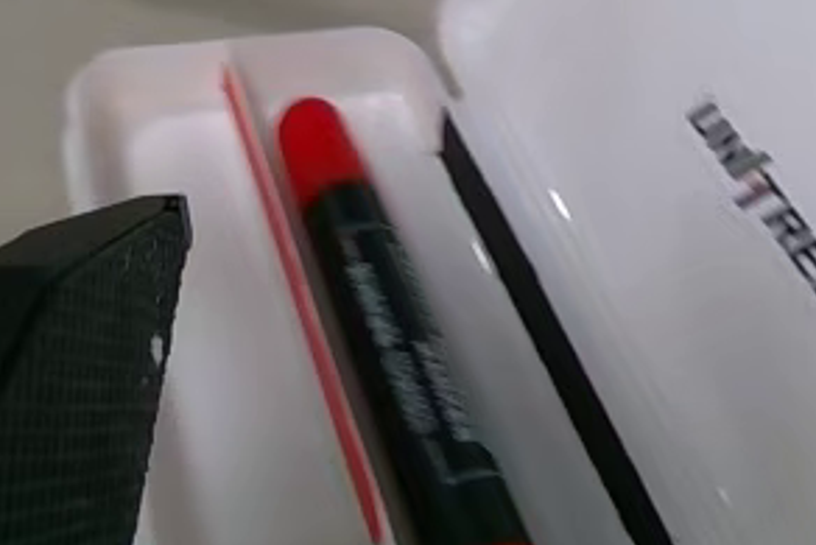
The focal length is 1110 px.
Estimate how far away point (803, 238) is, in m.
0.197
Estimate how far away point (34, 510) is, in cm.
6.8
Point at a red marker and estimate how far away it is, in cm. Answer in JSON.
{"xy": [476, 543], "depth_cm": 18.6}
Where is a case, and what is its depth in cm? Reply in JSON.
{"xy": [688, 124], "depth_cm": 22.2}
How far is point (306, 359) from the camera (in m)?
0.224
